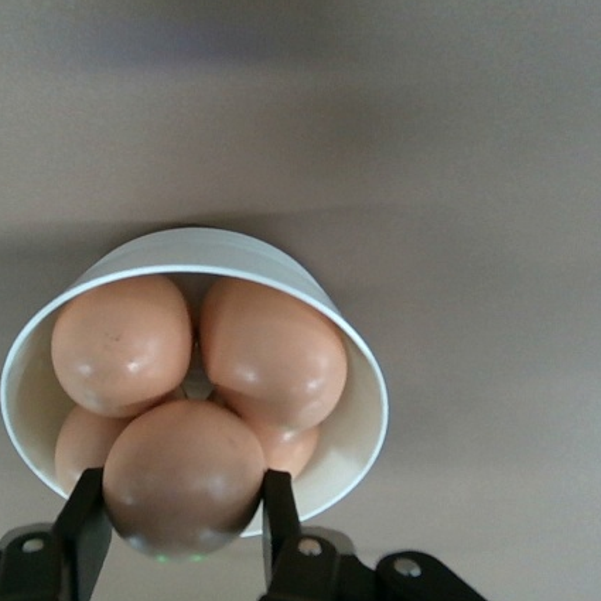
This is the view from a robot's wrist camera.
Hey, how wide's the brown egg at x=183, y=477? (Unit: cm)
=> 4.2
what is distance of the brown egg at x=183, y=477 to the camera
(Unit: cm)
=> 13.7
